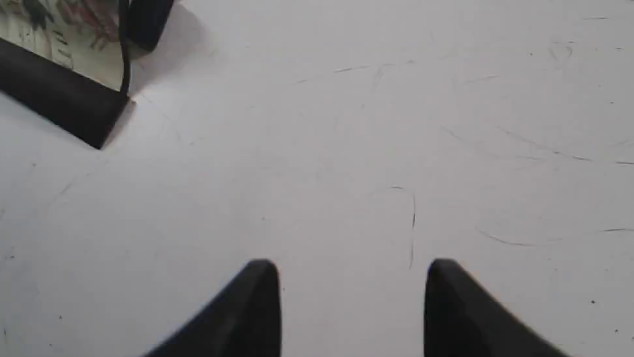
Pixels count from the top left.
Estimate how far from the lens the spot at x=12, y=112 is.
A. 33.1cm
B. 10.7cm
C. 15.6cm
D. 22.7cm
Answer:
A
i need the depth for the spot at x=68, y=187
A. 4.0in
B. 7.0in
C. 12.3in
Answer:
C
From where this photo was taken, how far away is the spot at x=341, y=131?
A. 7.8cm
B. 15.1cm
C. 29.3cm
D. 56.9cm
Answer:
C
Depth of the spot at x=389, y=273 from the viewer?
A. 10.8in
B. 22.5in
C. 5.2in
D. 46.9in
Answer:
A
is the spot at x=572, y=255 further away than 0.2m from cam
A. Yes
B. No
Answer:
A
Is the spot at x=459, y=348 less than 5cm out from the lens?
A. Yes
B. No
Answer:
B
